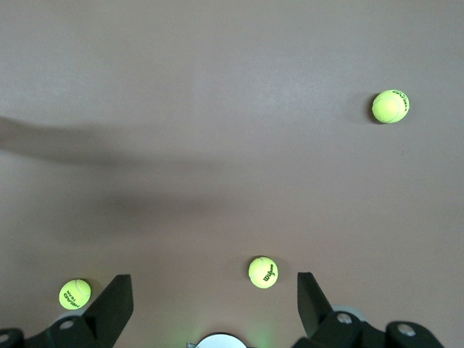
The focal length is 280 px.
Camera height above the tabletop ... 63.1 cm
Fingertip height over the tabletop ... 48.2 cm
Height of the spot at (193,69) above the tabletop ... 0.0 cm
